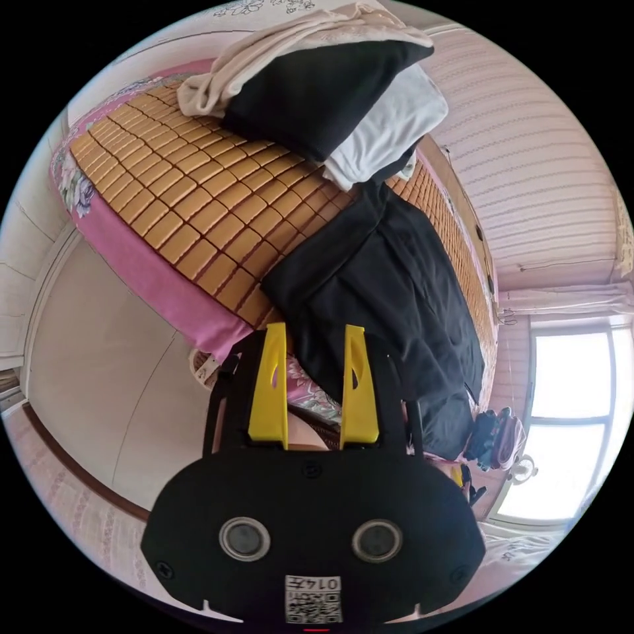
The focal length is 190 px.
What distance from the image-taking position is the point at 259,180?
191 millimetres

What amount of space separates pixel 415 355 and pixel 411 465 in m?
0.274

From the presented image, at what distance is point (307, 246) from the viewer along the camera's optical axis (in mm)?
216

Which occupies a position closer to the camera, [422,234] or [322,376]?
[322,376]

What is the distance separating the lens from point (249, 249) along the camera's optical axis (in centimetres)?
18.7

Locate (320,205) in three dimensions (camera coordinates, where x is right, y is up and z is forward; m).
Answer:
(0.000, 0.173, 0.241)

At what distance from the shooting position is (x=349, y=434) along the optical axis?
0.202 ft

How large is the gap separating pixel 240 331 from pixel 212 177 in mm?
190

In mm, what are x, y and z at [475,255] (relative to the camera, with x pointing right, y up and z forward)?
(935, 408, 843)

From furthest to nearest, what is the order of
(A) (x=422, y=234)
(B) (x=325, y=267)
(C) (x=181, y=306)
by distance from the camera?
(A) (x=422, y=234)
(B) (x=325, y=267)
(C) (x=181, y=306)

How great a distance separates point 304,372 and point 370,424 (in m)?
0.165

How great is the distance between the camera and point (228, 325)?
18.1cm

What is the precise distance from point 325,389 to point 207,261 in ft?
0.655

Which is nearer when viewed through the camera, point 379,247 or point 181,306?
point 181,306

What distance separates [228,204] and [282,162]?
0.390 feet

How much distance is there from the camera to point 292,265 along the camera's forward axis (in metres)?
0.205

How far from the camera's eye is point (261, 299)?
194mm

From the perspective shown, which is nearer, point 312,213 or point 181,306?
point 181,306

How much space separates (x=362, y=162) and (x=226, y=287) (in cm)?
23.9

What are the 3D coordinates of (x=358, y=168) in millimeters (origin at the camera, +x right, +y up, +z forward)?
(54, 214, 201)

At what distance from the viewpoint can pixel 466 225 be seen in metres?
0.831

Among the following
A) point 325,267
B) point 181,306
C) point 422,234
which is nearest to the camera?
point 181,306

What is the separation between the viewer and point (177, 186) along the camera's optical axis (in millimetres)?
137
